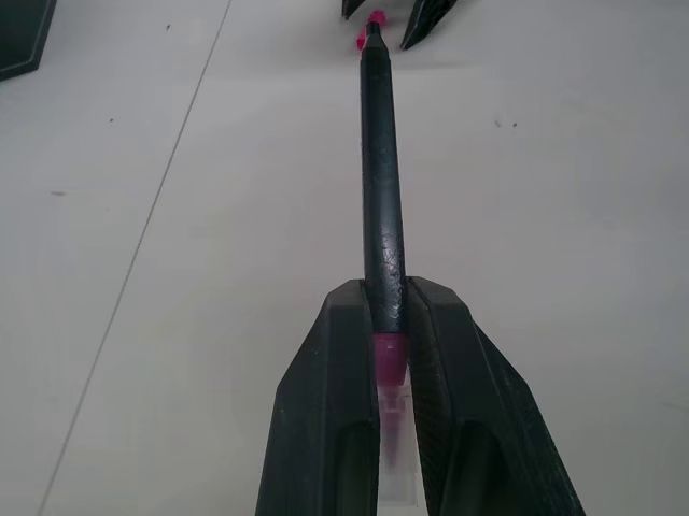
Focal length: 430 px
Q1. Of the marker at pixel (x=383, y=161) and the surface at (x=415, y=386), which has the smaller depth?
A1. The surface at (x=415, y=386)

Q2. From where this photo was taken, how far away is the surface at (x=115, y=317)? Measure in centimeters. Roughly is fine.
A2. 25 centimeters

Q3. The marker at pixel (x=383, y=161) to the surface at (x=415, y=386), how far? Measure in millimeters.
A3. 55 millimeters

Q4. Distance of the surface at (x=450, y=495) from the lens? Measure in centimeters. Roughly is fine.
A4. 7 centimeters

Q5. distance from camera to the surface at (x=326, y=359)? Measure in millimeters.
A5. 67 millimeters

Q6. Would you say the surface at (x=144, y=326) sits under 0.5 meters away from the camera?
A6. Yes

